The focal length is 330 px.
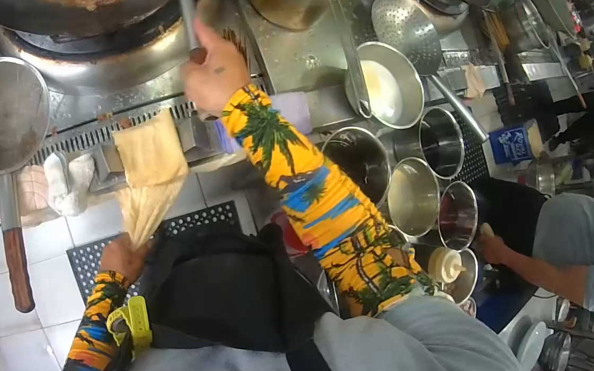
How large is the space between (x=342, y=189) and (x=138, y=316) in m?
0.252

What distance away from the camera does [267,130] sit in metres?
0.335

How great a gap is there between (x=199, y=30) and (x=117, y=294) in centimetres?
39.9

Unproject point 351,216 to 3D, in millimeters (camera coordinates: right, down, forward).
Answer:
(61, 33, 352)

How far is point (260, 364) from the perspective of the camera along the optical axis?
211 mm

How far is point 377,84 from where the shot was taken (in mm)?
699

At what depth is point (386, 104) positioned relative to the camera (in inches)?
27.29

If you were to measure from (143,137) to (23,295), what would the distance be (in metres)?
0.344

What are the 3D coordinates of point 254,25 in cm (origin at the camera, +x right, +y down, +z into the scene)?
(-7.6, -35.4, 65.5)

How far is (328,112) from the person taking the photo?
0.718m

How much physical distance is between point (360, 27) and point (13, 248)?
890 mm

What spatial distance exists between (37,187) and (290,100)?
1.665 feet

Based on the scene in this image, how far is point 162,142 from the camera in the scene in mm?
526

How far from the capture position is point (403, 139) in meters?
0.761

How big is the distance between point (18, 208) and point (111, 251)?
0.192 meters

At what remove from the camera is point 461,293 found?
0.761 meters

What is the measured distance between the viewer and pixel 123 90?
57.9 cm

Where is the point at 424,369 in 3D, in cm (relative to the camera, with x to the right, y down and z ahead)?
(9.3, 11.6, 17.9)
